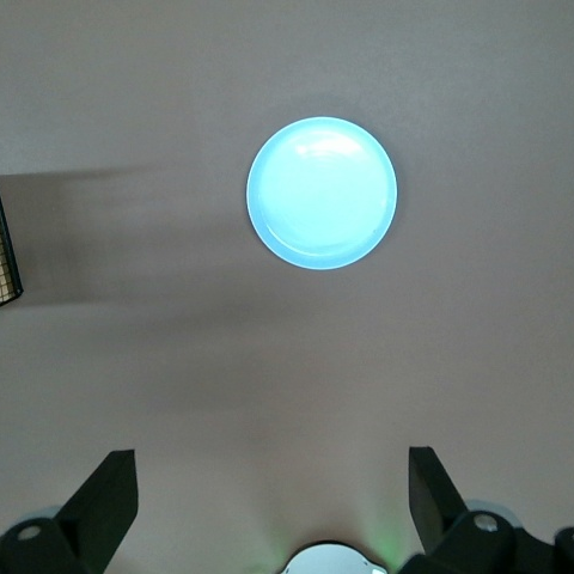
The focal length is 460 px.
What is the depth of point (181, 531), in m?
0.726
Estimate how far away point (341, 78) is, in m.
0.549
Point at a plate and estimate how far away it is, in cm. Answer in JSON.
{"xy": [322, 176], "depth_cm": 57.7}
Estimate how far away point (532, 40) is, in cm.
53.6
